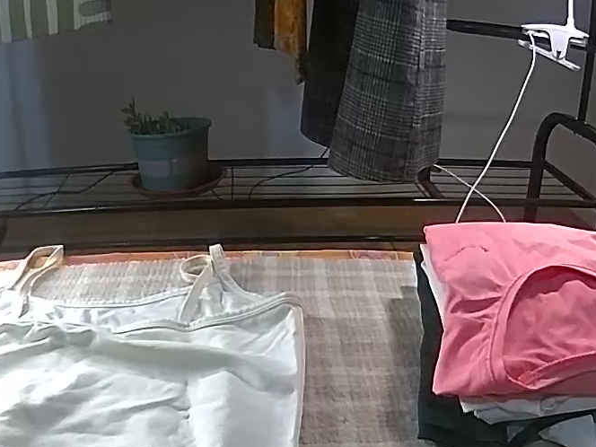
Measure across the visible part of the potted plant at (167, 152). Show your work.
True size ≈ 15.0 cm
Edges: (166, 111), (169, 191)
Size in pixels = sqrt((169 - 166)^2 + (191 - 111)^2) = 80 px
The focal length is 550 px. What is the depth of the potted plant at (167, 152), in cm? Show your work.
Distance = focal length * true size / size in pixels = 550 * 15.0 / 80 = 103.1 cm
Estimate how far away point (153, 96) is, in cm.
147.5
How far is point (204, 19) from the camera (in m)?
1.351
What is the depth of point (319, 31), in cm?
85.3
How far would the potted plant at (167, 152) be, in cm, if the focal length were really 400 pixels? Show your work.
Distance = focal length * true size / size in pixels = 400 * 15.0 / 80 = 75.0 cm
